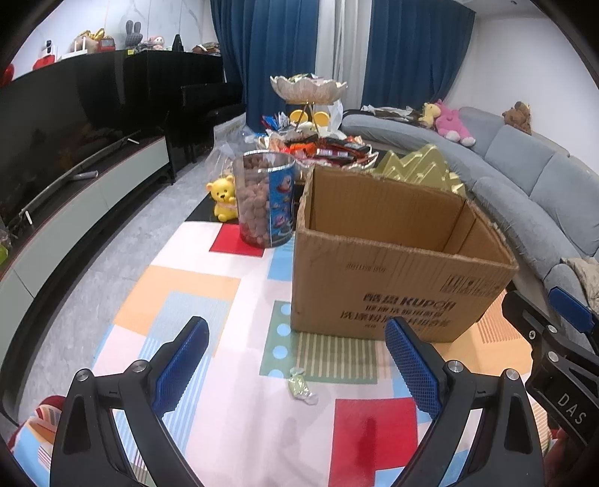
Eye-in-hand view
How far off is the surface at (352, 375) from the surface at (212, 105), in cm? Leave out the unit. 210
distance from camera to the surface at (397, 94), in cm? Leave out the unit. 192
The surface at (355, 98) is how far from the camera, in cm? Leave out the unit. 204
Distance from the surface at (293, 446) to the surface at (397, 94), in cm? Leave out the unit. 285
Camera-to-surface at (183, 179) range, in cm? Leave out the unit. 158
